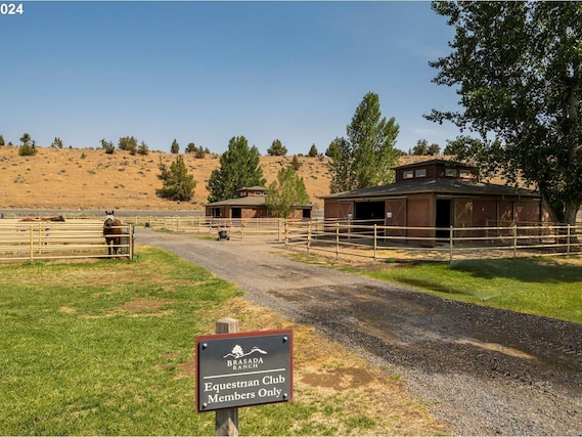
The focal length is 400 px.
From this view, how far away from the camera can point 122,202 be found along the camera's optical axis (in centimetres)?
6852

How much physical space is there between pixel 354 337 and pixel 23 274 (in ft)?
37.8

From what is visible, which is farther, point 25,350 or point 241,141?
point 241,141

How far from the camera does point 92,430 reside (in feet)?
13.1

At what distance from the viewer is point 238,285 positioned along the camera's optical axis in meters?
11.5

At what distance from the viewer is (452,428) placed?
157 inches

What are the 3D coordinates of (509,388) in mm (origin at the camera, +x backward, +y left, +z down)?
(-4868, -2702, 2096)

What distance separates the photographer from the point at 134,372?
5.37 metres

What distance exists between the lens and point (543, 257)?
1743 centimetres

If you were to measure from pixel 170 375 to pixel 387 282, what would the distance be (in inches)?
316

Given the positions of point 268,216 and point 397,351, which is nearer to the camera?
point 397,351

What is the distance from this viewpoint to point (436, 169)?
27.3m

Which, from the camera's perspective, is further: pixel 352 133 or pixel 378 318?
pixel 352 133

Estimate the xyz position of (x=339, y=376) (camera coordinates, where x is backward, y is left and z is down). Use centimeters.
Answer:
(-532, -64, 209)

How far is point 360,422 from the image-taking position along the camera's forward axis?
4.15 m

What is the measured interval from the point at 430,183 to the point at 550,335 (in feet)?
61.8

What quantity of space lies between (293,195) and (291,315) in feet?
105

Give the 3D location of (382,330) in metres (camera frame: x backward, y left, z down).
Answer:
(-7.34, -1.68, 2.05)

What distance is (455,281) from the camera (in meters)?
12.1

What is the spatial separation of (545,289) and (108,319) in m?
11.1

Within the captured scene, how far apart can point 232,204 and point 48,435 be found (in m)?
41.5

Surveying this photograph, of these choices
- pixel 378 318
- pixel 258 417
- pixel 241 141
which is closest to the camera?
pixel 258 417

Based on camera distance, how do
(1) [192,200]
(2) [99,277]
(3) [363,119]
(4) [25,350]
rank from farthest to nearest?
1. (1) [192,200]
2. (3) [363,119]
3. (2) [99,277]
4. (4) [25,350]
